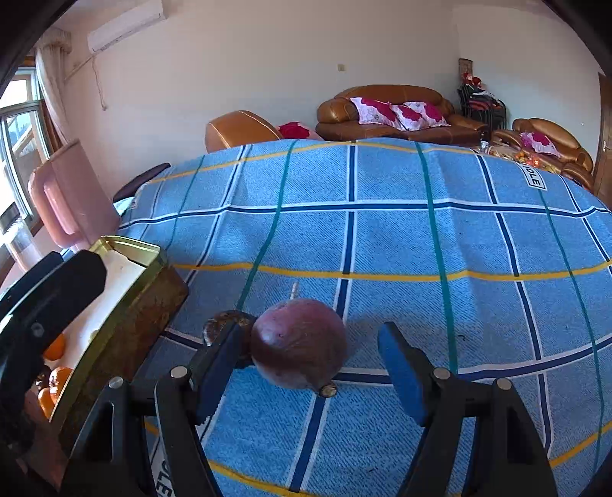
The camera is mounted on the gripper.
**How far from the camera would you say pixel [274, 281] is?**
Roughly 7.4 in from the viewpoint.

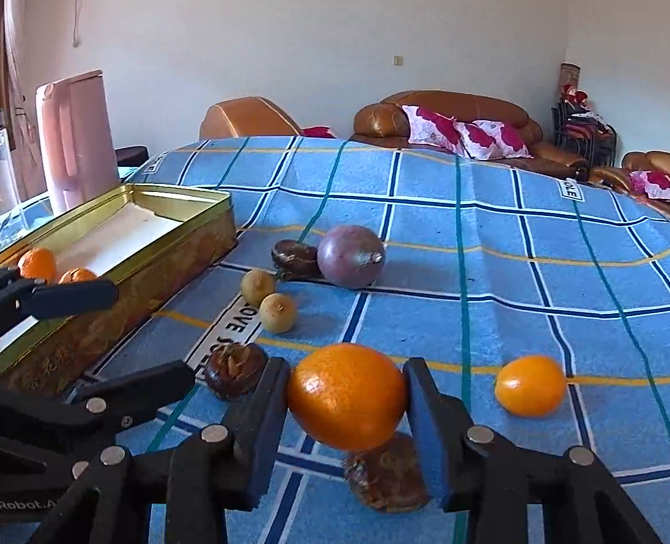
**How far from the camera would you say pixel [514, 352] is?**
Roughly 8.1 in from the viewpoint.

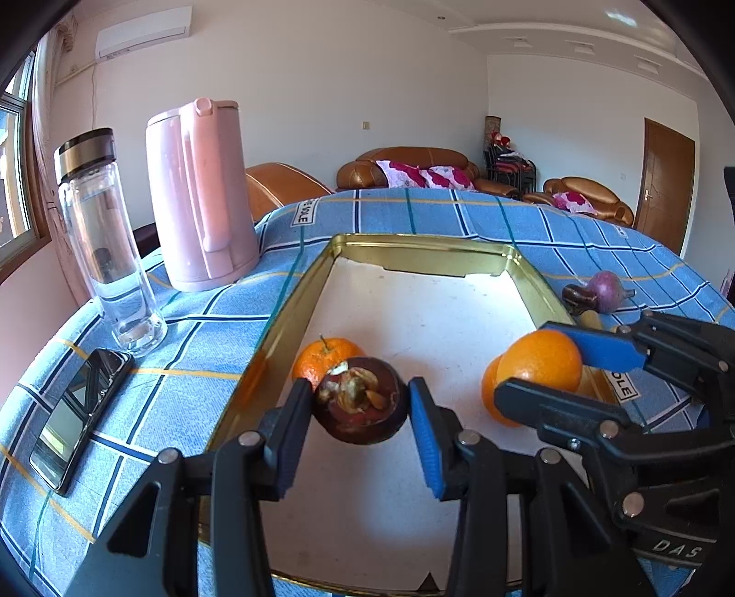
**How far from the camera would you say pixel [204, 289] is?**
Roughly 12.0 in from the viewpoint.

